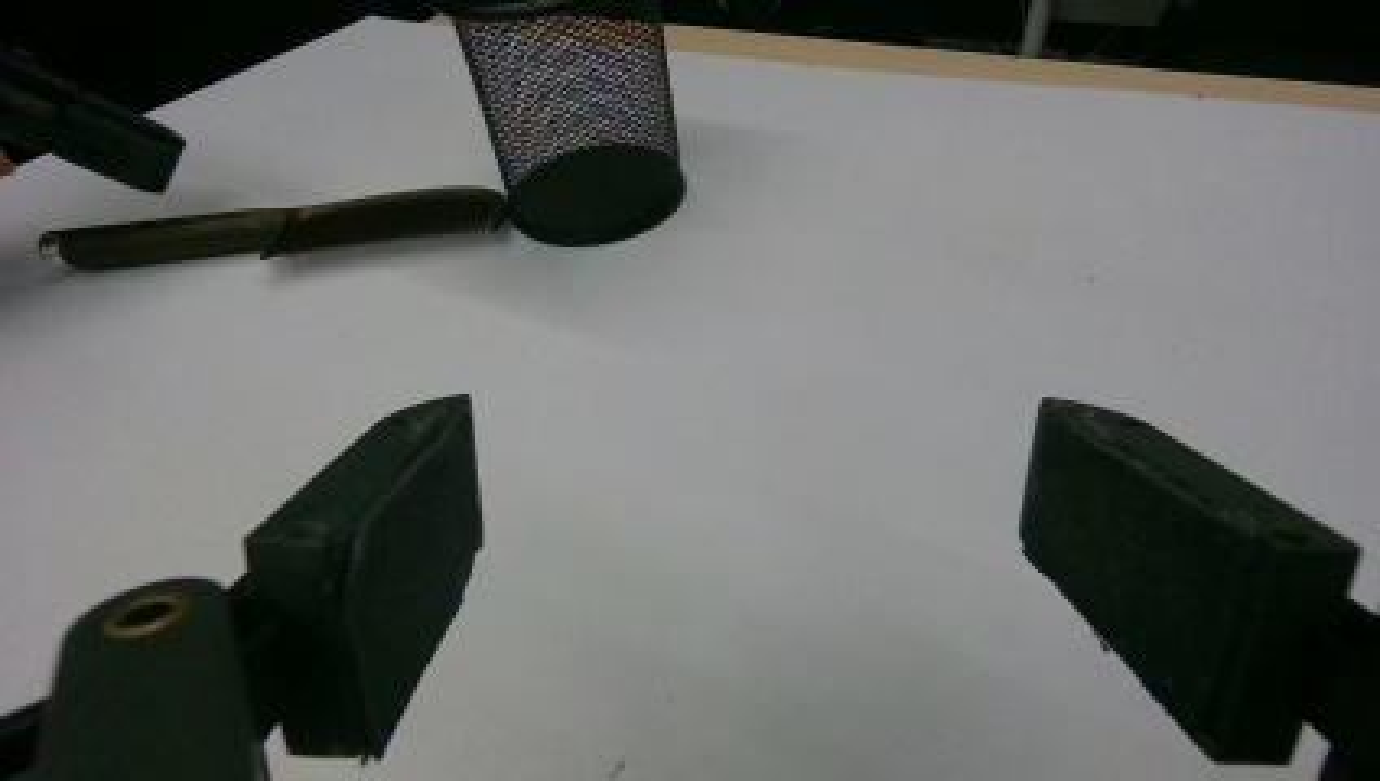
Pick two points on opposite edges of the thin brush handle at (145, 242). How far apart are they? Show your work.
Physical span ≈ 11.1 cm
Opposite edges: (44, 254), (280, 228)
Apparent span = √((280 − 44)² + (254 − 228)²) = 237 px
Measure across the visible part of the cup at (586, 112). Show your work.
Physical span ≈ 7.5 cm
Opposite edges: (488, 127), (671, 100)
Apparent span = √((671 − 488)² + (127 − 100)²) = 185 px
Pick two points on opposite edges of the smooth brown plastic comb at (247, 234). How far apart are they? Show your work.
Physical span ≈ 21.9 cm
Opposite edges: (47, 257), (507, 206)
Apparent span = √((507 − 47)² + (257 − 206)²) = 463 px
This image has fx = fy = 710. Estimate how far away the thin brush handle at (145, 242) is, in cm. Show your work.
Distance from the camera = focal length × physical span / apparent span = 710 × 11.1 / 237 = 33.3 cm
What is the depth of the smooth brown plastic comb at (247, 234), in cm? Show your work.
Distance from the camera = focal length × physical span / apparent span = 710 × 21.9 / 463 = 33.6 cm
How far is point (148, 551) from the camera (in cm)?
21.5
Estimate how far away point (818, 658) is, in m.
0.170
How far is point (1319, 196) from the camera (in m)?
0.277
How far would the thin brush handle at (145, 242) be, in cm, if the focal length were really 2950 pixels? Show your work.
Distance from the camera = focal length × physical span / apparent span = 2950 × 11.1 / 237 = 138.2 cm
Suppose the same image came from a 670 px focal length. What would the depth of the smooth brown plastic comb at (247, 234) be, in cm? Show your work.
Distance from the camera = focal length × physical span / apparent span = 670 × 21.9 / 463 = 31.7 cm
